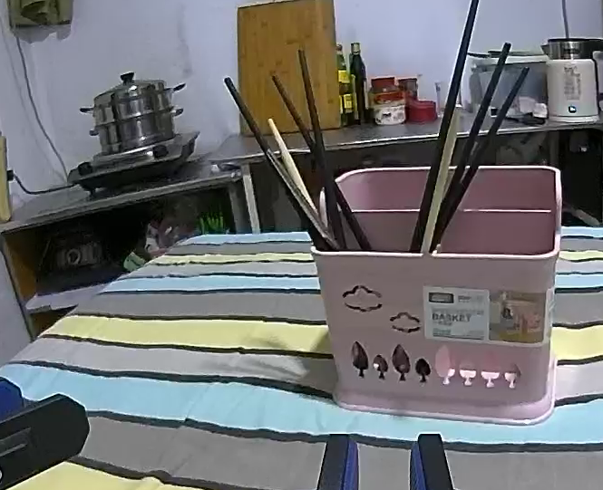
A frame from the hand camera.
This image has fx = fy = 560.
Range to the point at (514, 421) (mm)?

roughly 309mm

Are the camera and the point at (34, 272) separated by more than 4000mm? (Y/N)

N

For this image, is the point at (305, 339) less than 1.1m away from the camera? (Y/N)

Y

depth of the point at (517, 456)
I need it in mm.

roughly 280mm

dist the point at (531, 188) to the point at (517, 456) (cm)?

roughly 17.6cm

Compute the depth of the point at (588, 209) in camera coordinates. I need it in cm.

roughly 160.8cm

